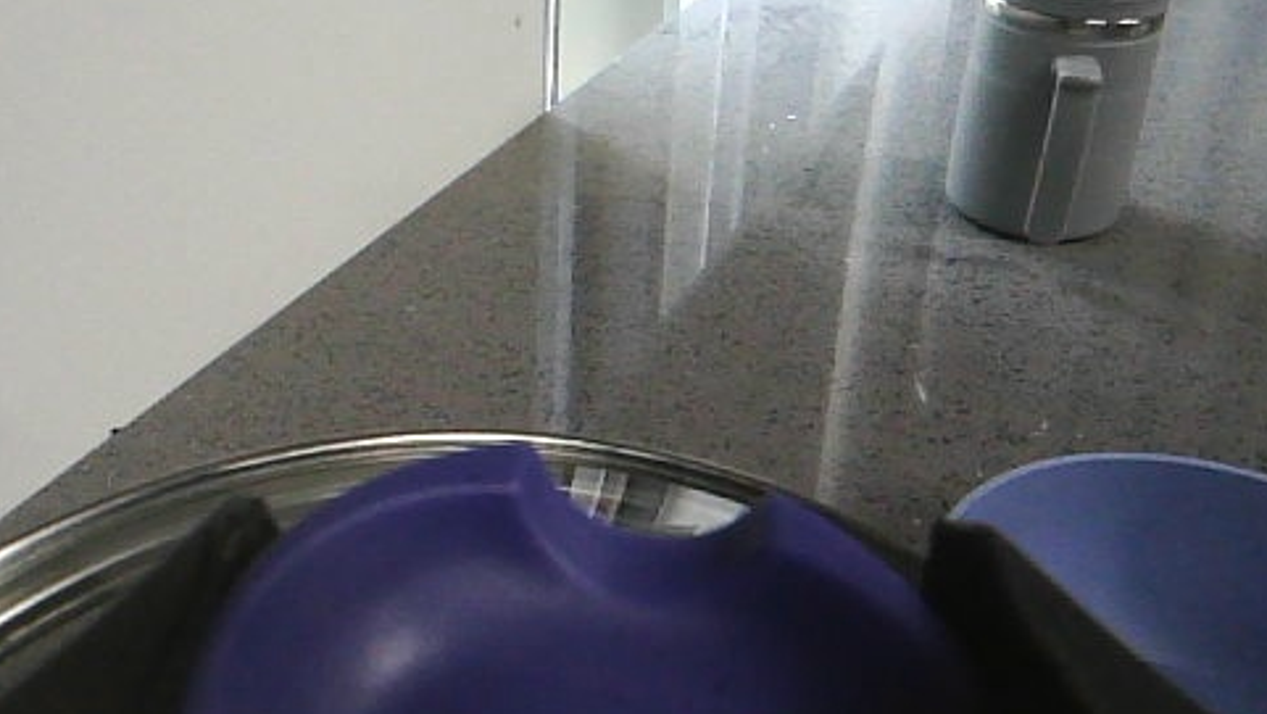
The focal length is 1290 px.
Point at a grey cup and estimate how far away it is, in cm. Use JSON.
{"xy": [1062, 61], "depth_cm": 58.2}
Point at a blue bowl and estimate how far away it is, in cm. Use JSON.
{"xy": [478, 702], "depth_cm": 9.0}
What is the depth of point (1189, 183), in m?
0.696
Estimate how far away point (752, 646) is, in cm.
9.3
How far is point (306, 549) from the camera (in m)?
0.093
